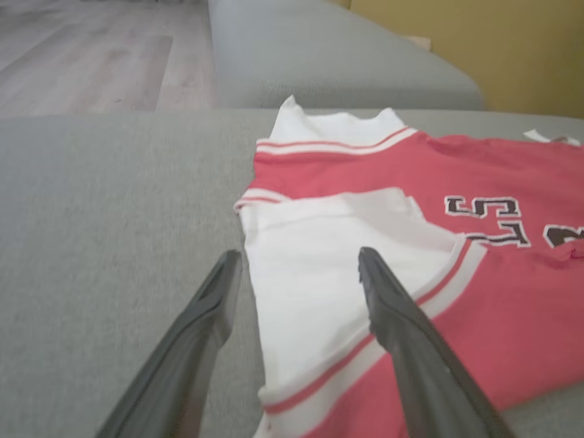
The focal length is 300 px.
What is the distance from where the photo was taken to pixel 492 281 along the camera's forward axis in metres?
0.167

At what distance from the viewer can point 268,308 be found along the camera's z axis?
0.151 m

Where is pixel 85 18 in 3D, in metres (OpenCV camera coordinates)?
(-1.510, -1.469, 2.178)

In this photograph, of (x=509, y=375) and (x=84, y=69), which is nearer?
(x=509, y=375)

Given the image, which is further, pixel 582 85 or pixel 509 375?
pixel 582 85

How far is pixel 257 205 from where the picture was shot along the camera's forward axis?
0.659 ft

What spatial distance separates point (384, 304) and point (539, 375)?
11.9 centimetres

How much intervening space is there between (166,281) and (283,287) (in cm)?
6.3

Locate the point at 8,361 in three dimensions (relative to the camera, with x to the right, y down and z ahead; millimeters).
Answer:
(-127, 64, 127)

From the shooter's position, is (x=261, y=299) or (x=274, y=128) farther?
(x=274, y=128)

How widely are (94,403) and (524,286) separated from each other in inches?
9.02

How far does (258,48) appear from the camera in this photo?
0.655 m

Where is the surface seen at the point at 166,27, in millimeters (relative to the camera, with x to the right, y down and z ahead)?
(-904, -1384, 2174)

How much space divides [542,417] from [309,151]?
21.8 cm

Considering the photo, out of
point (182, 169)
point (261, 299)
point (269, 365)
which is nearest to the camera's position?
point (269, 365)

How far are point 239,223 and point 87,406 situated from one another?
0.120m

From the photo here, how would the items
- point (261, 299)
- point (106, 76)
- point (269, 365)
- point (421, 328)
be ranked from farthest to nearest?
1. point (106, 76)
2. point (261, 299)
3. point (269, 365)
4. point (421, 328)

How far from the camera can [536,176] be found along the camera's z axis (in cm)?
26.1

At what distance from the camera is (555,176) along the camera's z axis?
26.6cm

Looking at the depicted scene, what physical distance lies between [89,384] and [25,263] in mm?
88

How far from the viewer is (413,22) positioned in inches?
38.17

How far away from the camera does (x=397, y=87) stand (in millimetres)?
598

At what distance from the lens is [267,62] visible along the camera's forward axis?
59.4 centimetres
